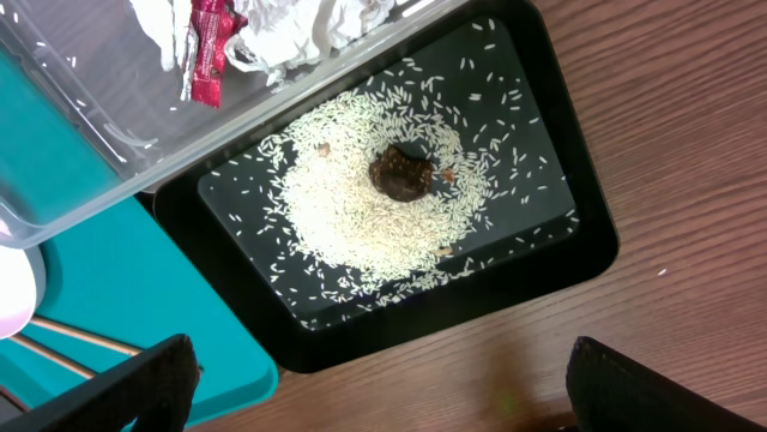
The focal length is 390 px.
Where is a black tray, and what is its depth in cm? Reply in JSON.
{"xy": [536, 271], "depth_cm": 28.5}
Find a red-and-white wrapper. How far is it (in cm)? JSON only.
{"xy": [211, 18], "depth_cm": 21.4}
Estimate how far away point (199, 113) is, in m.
0.269
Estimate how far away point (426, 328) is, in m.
0.299
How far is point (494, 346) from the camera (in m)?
0.341
